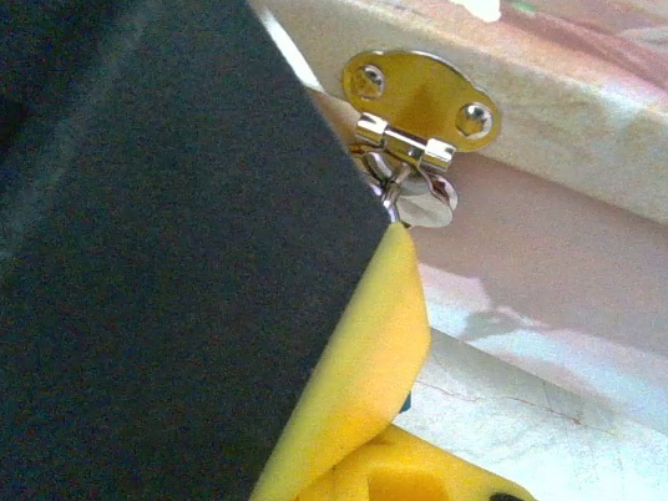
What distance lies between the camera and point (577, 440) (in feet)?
0.567

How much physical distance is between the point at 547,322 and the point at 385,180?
0.063 meters

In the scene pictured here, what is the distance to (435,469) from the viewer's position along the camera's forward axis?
7.0 centimetres

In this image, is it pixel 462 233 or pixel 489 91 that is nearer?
pixel 489 91

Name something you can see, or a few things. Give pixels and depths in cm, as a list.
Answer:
- small gold hasp plate (423,96): 7.8 cm
- shiny silver clasp (414,178): 9.2 cm

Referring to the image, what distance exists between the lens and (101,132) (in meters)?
0.038

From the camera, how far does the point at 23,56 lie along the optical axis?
36 mm

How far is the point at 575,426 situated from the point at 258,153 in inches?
6.89

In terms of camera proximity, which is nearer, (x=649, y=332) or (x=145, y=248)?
(x=145, y=248)

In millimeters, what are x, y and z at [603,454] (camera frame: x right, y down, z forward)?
(95, 72, 171)

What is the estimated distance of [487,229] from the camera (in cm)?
10.7

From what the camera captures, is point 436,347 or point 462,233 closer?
point 462,233

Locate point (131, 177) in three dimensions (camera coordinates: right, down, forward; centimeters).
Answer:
(-1.7, -0.6, 4.0)

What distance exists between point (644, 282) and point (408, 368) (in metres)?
0.060

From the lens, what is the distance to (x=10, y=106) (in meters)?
0.037

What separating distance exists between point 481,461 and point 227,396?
0.155 meters

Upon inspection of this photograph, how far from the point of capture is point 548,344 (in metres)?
0.133

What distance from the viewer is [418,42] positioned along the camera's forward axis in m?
0.072
